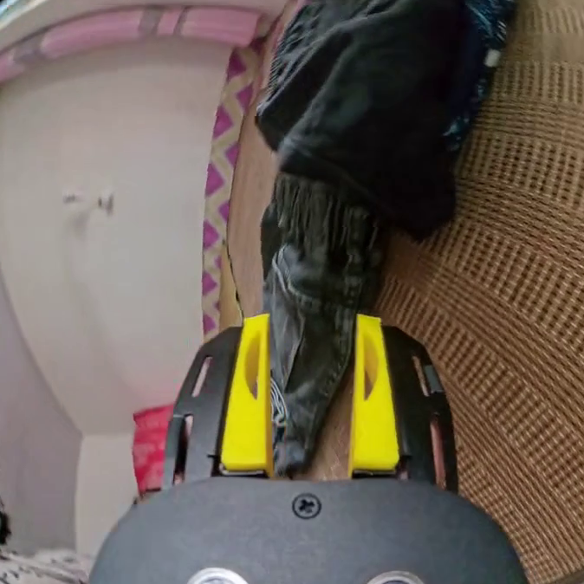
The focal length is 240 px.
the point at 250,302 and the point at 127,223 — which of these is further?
the point at 127,223

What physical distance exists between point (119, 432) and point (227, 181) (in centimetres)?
295.0

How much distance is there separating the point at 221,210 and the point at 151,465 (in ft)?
7.763

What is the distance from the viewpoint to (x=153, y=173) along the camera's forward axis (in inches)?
51.53

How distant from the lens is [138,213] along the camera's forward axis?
1.401 metres

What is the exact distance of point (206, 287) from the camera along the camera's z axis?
1.807 m

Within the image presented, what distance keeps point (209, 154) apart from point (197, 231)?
1.655 ft

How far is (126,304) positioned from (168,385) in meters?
0.956

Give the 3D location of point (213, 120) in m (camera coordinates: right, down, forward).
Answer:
(-0.477, -1.006, 1.232)

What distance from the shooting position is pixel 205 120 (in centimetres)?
122.1

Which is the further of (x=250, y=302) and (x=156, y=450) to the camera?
(x=156, y=450)

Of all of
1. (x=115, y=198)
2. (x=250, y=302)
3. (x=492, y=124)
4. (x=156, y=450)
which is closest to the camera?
(x=492, y=124)

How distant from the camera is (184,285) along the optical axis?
1758mm

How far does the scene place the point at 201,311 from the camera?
190.5 centimetres

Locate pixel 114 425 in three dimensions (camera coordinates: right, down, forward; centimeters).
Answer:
(-207.8, 143.7, 215.2)

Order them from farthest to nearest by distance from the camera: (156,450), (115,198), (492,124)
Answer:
(156,450) > (115,198) > (492,124)

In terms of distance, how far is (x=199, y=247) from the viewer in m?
1.649

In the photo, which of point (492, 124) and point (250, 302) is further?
point (250, 302)

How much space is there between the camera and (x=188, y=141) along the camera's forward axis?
126.6cm

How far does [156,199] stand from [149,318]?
919 millimetres

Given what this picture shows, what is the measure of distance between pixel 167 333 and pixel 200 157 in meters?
1.365

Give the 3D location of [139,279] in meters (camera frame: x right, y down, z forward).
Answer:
(-1.115, -0.110, 1.619)

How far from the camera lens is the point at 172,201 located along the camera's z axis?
4.705ft
